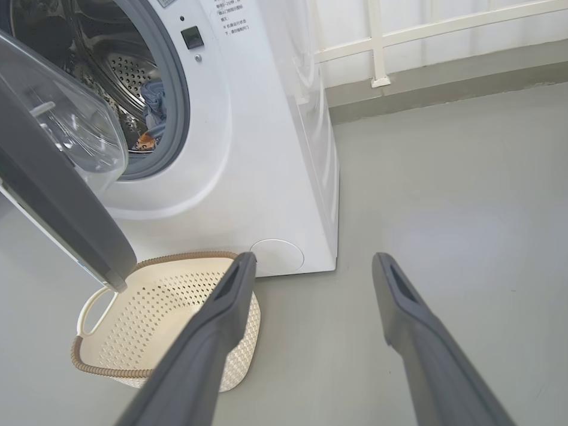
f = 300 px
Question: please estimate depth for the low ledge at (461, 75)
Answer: Approx. 976mm

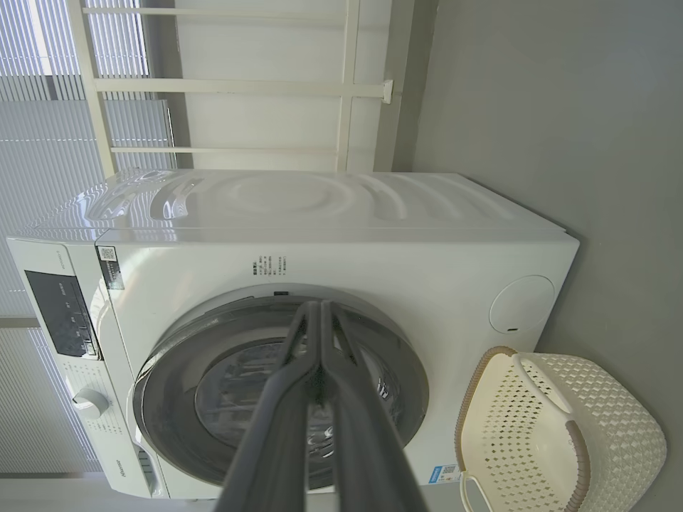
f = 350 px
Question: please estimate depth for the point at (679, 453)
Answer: Approx. 404mm

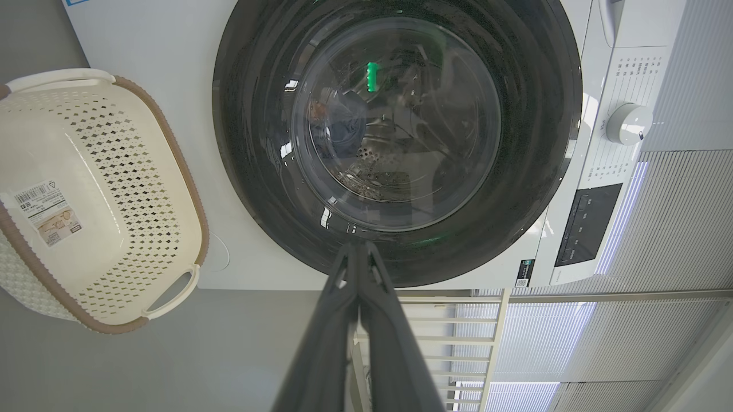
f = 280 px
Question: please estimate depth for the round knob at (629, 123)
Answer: Approx. 344mm

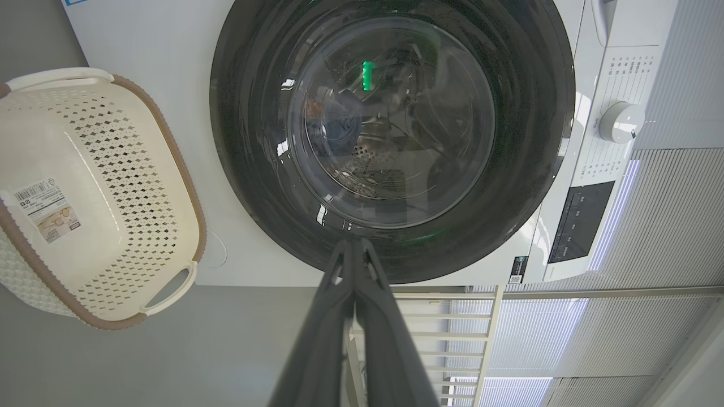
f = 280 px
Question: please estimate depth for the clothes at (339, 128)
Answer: Approx. 416mm

